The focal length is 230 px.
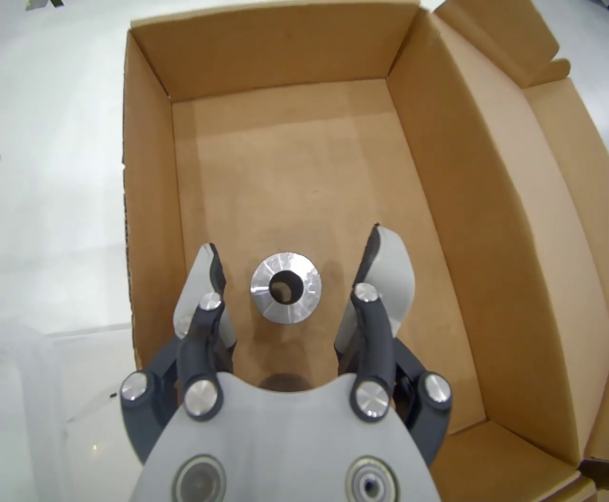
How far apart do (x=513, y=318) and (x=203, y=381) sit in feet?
0.574

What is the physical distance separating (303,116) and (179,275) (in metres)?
0.165

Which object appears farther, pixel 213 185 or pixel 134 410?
pixel 213 185

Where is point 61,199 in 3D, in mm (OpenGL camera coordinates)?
(-195, 34, -177)

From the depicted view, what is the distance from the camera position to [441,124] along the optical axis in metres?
0.163

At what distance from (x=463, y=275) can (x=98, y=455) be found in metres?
0.290

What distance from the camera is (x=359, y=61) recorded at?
192mm

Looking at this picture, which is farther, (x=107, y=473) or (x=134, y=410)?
(x=107, y=473)

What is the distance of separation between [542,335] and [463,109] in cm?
14.6

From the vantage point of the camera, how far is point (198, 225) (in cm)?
17.4

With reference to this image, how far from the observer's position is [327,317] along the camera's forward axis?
165mm

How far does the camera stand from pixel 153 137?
151 mm

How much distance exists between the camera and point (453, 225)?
16.6 cm

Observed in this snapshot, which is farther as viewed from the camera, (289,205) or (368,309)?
(289,205)

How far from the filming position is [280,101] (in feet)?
0.659

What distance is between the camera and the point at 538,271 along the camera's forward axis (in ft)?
0.378

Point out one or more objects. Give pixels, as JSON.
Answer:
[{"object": "metal ring", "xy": [286, 308]}]

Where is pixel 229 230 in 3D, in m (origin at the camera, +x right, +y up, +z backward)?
(-0.052, 0.008, -0.175)
